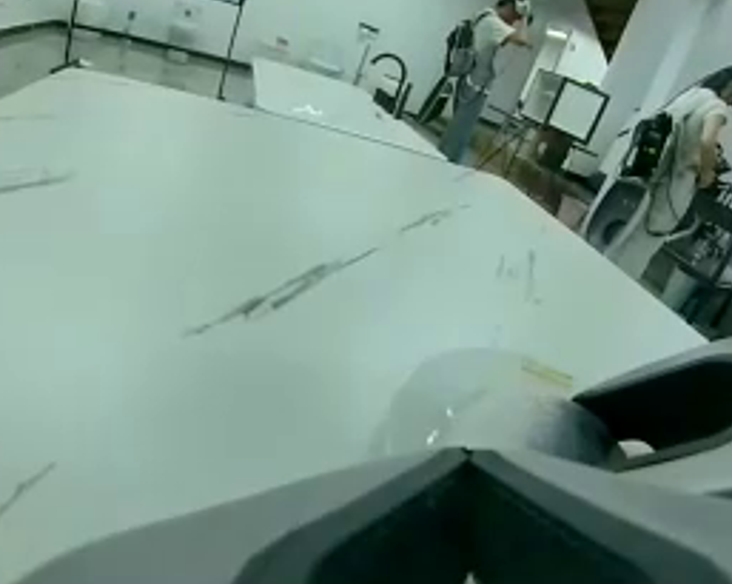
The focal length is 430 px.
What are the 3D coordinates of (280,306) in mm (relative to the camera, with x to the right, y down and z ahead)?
(-48, 8, 245)

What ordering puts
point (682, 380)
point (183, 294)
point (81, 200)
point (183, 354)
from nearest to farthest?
point (682, 380) < point (183, 354) < point (183, 294) < point (81, 200)

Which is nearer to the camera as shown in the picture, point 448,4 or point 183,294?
point 183,294

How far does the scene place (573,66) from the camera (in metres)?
3.89

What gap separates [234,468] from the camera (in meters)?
0.16

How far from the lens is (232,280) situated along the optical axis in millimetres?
250

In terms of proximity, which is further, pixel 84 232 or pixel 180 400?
pixel 84 232

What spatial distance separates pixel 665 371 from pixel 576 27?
5303mm

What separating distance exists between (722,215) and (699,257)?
464mm

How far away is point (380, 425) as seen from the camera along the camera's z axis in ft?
0.64

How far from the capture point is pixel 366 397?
0.21 metres

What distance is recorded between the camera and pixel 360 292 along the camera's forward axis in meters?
0.28

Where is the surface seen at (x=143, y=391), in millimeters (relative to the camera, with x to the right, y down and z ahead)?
(-90, 41, 171)

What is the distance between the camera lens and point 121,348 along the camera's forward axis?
0.18 m

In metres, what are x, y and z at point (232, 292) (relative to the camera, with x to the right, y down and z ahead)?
(-0.075, 0.001, 0.243)

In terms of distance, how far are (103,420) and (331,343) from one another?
0.11 meters

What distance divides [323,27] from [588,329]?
208.56 inches

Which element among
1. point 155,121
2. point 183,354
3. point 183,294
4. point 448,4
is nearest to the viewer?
point 183,354

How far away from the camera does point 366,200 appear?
42.4 centimetres

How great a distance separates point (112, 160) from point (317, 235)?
0.18 meters

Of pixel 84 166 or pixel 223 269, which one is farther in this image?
pixel 84 166

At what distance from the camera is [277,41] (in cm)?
459.6

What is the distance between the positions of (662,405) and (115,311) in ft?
0.84
